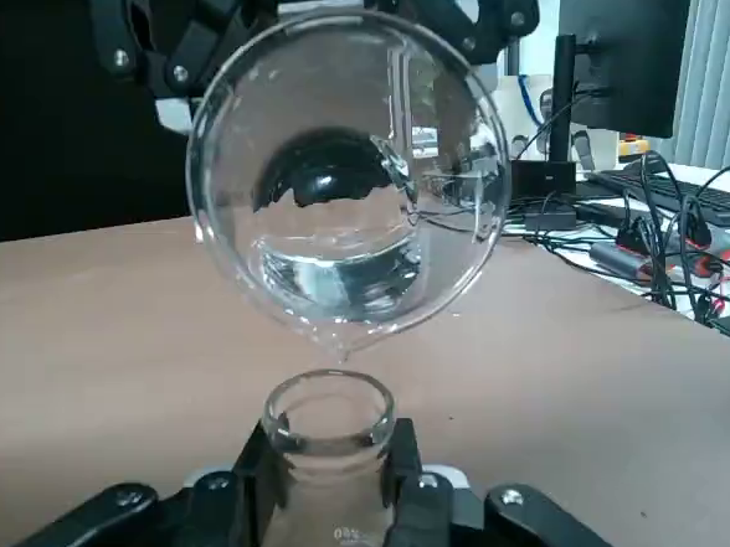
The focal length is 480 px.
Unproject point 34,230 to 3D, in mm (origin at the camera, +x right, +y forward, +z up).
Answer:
(-777, 1119, 102)

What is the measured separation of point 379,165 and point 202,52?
84mm

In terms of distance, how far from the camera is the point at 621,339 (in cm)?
47.5

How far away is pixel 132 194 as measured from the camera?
114.4 centimetres

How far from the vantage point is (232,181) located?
15.3 cm

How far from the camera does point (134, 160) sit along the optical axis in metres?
1.121

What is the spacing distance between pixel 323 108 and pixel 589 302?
0.496 meters

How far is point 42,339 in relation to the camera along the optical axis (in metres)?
0.586

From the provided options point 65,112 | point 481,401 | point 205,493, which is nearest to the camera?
point 205,493

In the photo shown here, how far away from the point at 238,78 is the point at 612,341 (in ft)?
1.464

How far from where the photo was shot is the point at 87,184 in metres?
1.115

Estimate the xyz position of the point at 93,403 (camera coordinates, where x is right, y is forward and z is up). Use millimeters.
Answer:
(-253, 444, -121)

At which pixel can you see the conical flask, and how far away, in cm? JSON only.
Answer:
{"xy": [330, 443], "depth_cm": 12.5}

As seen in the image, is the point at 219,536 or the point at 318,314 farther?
the point at 318,314

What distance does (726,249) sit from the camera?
606 mm

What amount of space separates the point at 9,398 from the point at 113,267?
422 mm

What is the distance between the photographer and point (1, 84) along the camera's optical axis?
101.7 centimetres

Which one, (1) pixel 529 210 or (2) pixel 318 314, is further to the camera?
(1) pixel 529 210
